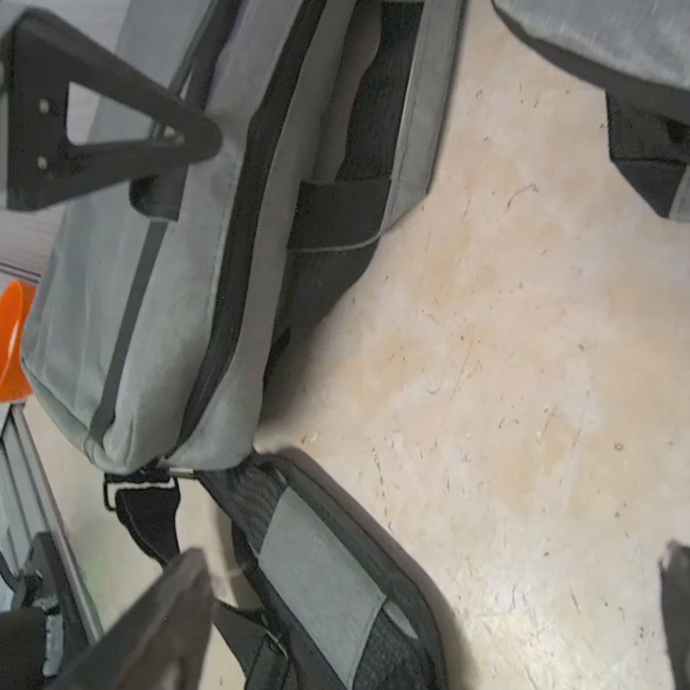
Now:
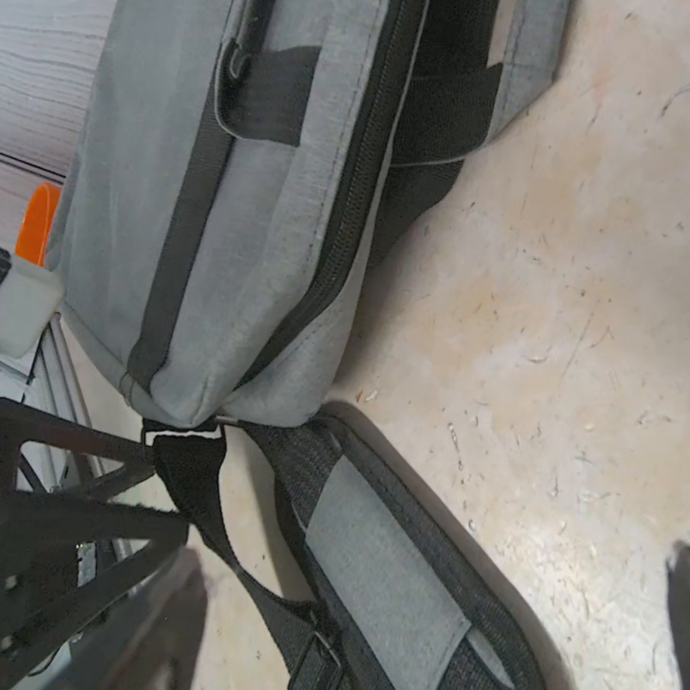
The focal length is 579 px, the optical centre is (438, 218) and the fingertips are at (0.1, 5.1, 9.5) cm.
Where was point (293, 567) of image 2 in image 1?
[246, 586]
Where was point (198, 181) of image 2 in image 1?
[144, 264]
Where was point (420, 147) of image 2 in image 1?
[327, 236]
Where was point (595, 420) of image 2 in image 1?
[472, 430]
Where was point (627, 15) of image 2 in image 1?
[484, 138]
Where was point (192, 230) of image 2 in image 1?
[135, 305]
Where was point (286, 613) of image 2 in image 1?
[242, 619]
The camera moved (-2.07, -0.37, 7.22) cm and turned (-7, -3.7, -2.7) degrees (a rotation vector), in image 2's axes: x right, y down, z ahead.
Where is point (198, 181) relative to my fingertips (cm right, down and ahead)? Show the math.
Same point in image 1: (144, 264)
Lens distortion: small
Without the rotation = (144, 264) rotated by (7, 3.7, 2.7) degrees = (190, 180)
Disparity in x = 190 - 198 = -8 px, too small to triangulate
Estimated depth: about 26.2 cm
Right of the camera = (x - centre x) * depth / focal length = (198 - 438) * 26.2 / 579 = -10.9 cm
Down from the camera = (y - centre y) * depth / focal length = (181 - 218) * 26.2 / 579 = -1.7 cm
From the fingertips = (right, down, depth) - fingertips = (-10.9, -1.7, 26.2) - (0.1, 5.1, 9.5) = (-11.0, -6.8, 16.7) cm
Between the fingers? no
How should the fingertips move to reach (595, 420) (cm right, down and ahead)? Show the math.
Same point in image 1: (472, 430)
Lens distortion: small
Without the rotation = (472, 430) rotated by (7, 3.7, 2.7) degrees = (500, 356)
Disparity in x = 500 - 595 = -95 px
Pixels from centre = 500 - 438 = 62 px
Depth = (focal length * move right - pixels from centre * move ahead) / disparity = (579 * (-2.07) - 62 * 7.22) / (-95) = (-1198.53 - 447.64) / (-95) = -1646.17 / (-95) = 17.3 cm
Right of the camera: about 4.7 cm
Down from the camera: about 5.7 cm
From the fingertips = (right, down, depth) - fingertips = (4.7, 5.7, 17.3) - (0.1, 5.1, 9.5) = (4.6, 0.6, 7.8) cm
Between the fingers? no
